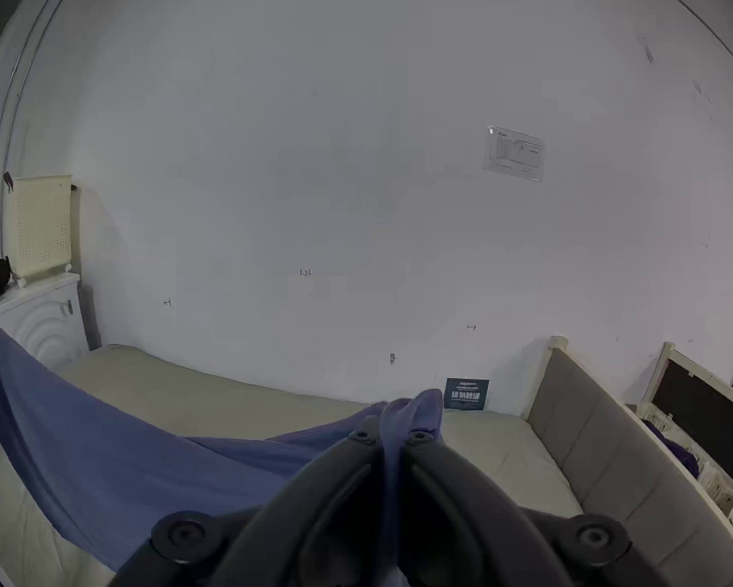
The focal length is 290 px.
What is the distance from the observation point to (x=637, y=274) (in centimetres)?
87.4

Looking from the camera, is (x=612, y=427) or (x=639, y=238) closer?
(x=612, y=427)

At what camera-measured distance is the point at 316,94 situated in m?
0.820

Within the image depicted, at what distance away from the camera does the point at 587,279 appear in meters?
0.905

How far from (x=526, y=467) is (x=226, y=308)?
3.866ft

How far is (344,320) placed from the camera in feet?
3.329

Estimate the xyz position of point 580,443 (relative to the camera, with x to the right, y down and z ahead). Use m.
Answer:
(0.600, 0.434, 0.600)

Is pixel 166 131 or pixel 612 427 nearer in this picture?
pixel 612 427

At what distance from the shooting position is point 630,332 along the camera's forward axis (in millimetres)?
942

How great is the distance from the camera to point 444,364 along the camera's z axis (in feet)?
3.386

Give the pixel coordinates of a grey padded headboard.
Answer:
(638, 479)

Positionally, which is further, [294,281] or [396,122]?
[294,281]

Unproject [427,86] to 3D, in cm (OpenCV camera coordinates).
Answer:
(18.7, -68.6, 78.7)

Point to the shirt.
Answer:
(130, 450)

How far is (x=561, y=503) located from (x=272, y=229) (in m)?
1.226

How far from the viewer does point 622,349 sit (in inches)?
38.07

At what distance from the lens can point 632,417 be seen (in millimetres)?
463

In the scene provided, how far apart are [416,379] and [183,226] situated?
1.078 meters

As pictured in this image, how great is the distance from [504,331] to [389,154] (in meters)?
0.748
